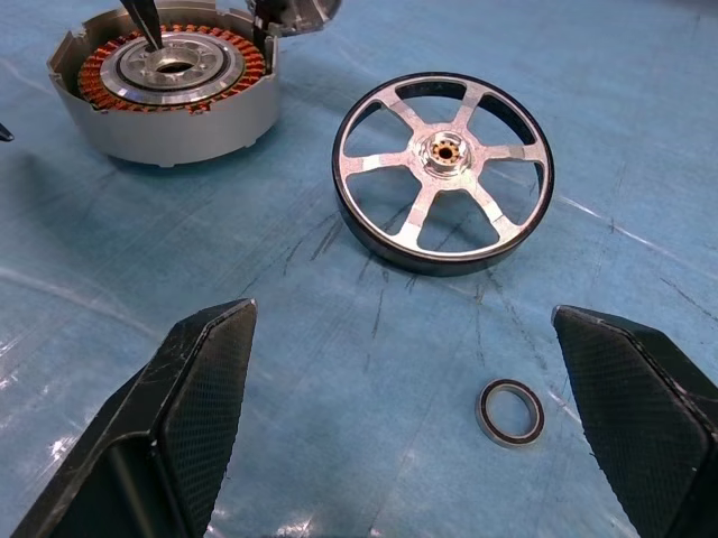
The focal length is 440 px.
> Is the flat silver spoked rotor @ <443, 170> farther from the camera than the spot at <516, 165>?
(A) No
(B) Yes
A
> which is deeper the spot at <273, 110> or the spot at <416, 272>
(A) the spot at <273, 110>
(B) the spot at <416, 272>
A
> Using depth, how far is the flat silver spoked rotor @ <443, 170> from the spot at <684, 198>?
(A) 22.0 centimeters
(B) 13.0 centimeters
B
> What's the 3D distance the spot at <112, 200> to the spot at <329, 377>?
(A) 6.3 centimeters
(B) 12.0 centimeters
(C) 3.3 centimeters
B
